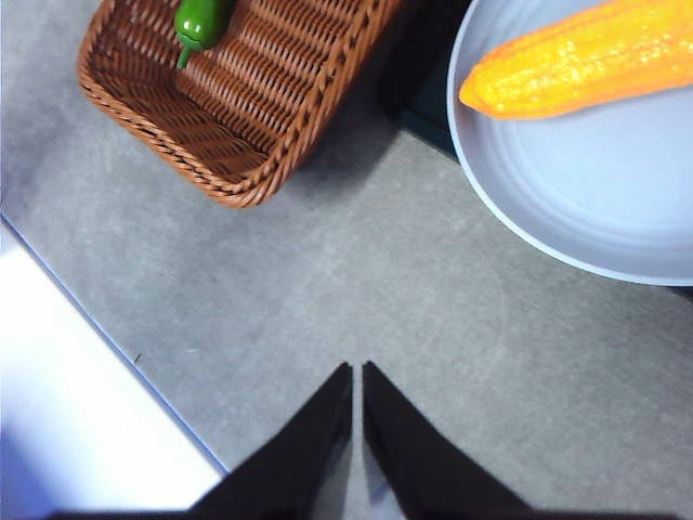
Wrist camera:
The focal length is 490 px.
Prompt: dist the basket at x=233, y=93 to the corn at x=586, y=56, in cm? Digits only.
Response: 23.1

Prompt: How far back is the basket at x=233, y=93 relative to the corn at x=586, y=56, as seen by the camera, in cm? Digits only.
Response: 12.8

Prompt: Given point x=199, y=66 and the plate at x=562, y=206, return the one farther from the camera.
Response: point x=199, y=66

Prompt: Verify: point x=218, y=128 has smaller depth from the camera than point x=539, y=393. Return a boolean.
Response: false

